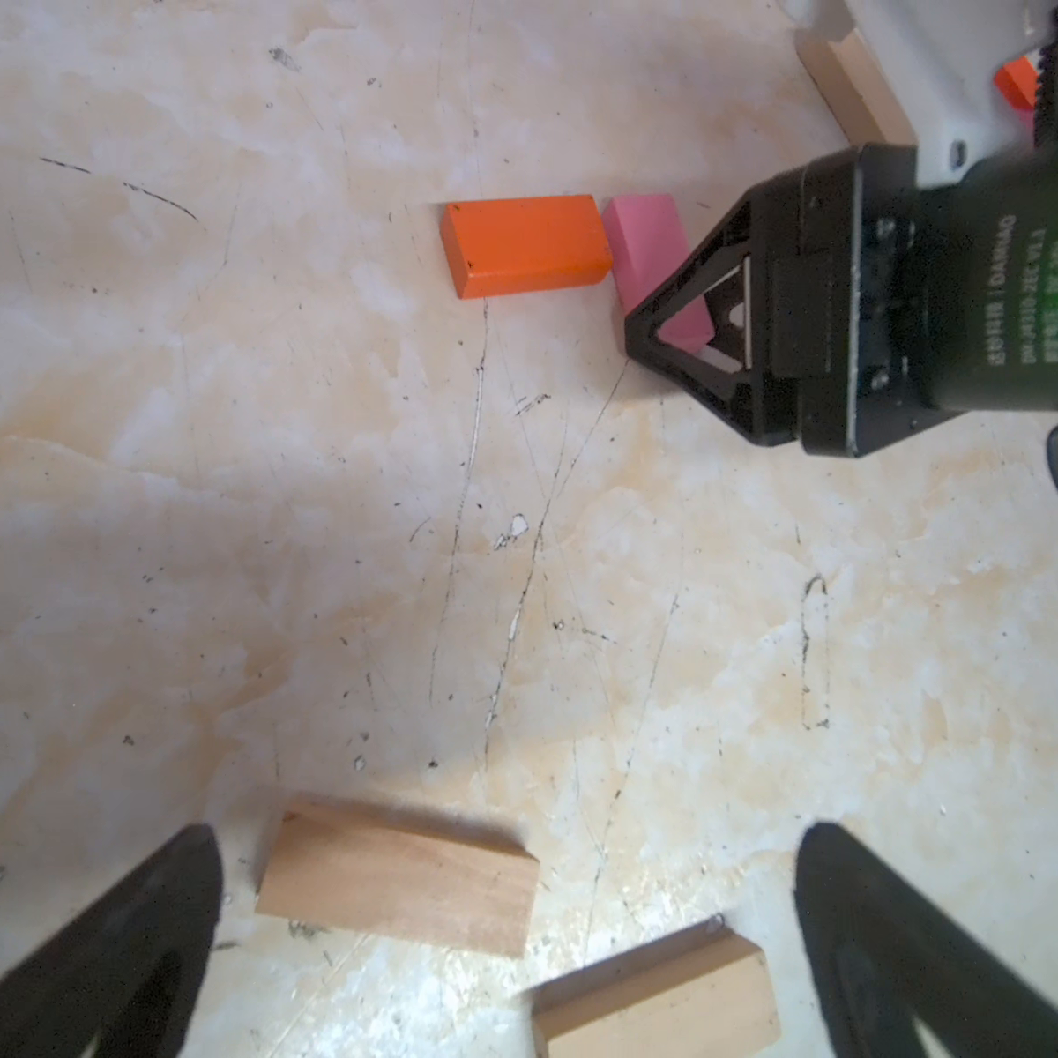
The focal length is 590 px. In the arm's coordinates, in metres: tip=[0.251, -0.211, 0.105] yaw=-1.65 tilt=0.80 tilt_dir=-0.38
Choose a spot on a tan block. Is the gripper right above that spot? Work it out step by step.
Tan block: at (398, 875)
Going straight down, the gripper lands at: (417, 789)
Gap right in the picture ~ -0.006 m
Gap up in the picture ~ -0.020 m
Picture right, in the arm's axes = (cos(yaw), sin(yaw)) = (cos(-1.65), sin(-1.65)) = (-0.079, -0.997)
Picture up, in the arm's axes = (-sin(yaw), cos(yaw)) = (0.997, -0.079)
Move = gap right * picture right + gap up * picture up = -0.006 * (-0.079, -0.997) + (-0.020) * (0.997, -0.079) = (-0.019, 0.008) m
New position = tip + move = (0.251, -0.211) + (-0.019, 0.008) = (0.232, -0.203) m
Length of the move = sqrt((-0.019)**2 + 0.008**2) = 0.021 m
Lined up (within 0.02 m)? 0.021 >= 0.02, so no
